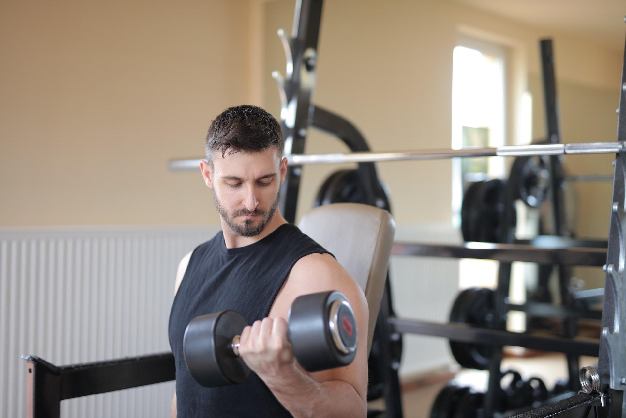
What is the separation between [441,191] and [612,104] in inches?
102

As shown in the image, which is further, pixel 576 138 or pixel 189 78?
pixel 576 138

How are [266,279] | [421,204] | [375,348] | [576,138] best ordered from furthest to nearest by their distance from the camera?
[576,138] → [421,204] → [375,348] → [266,279]

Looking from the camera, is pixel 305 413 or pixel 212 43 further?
pixel 212 43

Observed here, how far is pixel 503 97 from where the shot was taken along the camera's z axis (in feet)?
15.7

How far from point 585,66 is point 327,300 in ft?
17.6

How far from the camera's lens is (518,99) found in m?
4.85

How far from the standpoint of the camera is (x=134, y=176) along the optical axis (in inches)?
107

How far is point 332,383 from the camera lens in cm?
103

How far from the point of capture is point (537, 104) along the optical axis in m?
5.06

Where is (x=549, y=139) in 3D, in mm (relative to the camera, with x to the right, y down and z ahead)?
(1232, -363, 3182)

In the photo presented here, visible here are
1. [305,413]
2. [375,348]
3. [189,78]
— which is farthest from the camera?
[189,78]

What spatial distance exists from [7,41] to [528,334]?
219 centimetres

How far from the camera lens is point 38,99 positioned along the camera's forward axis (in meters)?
2.42

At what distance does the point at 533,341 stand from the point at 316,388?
1309 millimetres

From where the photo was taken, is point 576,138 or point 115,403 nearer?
point 115,403

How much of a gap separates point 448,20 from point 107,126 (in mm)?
2532

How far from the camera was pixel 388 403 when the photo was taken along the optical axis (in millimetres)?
2240

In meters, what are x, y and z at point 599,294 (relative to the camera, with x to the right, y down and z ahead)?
(1.63, 0.48, 3.46)

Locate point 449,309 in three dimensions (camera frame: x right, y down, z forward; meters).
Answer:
(0.93, 0.68, 4.15)

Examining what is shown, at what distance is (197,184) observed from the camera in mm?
2967

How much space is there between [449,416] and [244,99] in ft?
5.97

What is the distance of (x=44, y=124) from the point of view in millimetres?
2436
